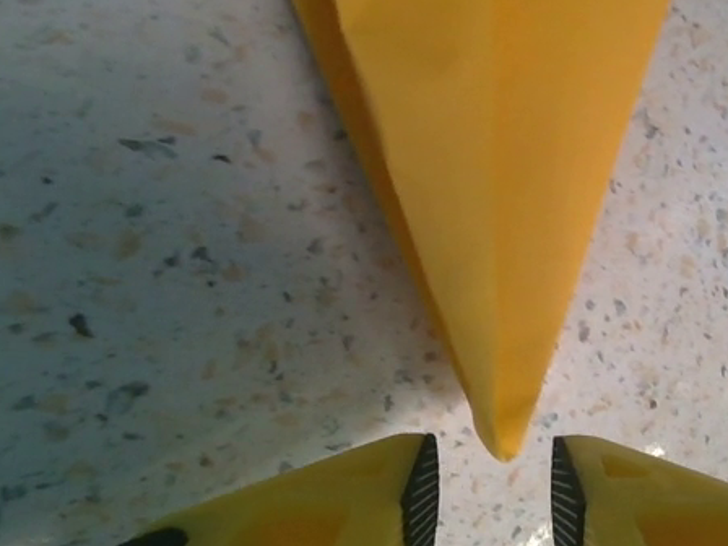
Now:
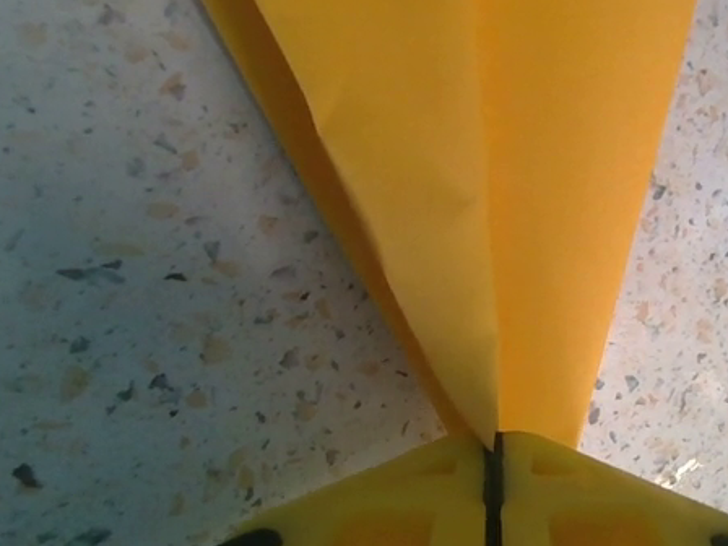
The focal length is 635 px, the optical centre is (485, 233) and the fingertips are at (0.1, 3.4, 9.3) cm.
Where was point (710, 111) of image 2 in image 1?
[701, 63]
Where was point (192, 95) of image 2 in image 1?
out of view
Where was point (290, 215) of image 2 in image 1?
[324, 113]
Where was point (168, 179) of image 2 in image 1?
[220, 68]
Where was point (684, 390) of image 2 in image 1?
[667, 321]
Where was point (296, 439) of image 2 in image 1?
[317, 321]
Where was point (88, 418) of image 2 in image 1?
[137, 279]
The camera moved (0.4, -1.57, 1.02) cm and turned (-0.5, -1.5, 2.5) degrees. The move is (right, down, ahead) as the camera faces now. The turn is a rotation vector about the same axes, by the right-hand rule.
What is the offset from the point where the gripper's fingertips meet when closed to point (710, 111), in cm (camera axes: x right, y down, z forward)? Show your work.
Match in image 1: (701, 63)
Lens distortion: small
With the camera's turn undone = (701, 63) rotated by (0.5, 1.5, -2.5) degrees = (712, 46)
Parallax in y = 46 - 111 = -65 px
Pixels from centre = 46 - 233 = -187 px
Depth = (focal length * move down - pixels from centre * move ahead) / parallax = (635 * (-1.57) - (-187) * 1.02) / (-65) = (-996.95 - (-190.74)) / (-65) = -806.21 / (-65) = 12.4 cm
Right of the camera = (x - centre x) * depth / focal length = (710 - 485) * 12.4 / 635 = 4.4 cm
Down from the camera = (y - centre y) * depth / focal length = (111 - 233) * 12.4 / 635 = -2.4 cm
Offset = (right, down, depth) - fingertips = (4.4, -2.4, 12.4) - (0.1, 3.4, 9.3) = (4.3, -5.8, 3.1) cm
If I closed now, would that point be between the fingertips? no
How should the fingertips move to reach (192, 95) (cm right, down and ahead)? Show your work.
Match in image 1: out of view, so can't triangulate
Depth: about 8.0 cm
Right of the camera = (x - centre x) * depth / focal length = (192 - 485) * 8.0 / 635 = -3.7 cm
Down from the camera = (y - centre y) * depth / focal length = (95 - 233) * 8.0 / 635 = -1.7 cm
Offset = (right, down, depth) - fingertips = (-3.7, -1.7, 8.0) - (0.1, 3.4, 9.3) = (-3.8, -5.1, -1.3) cm
If I closed now, would that point be between the fingertips? no
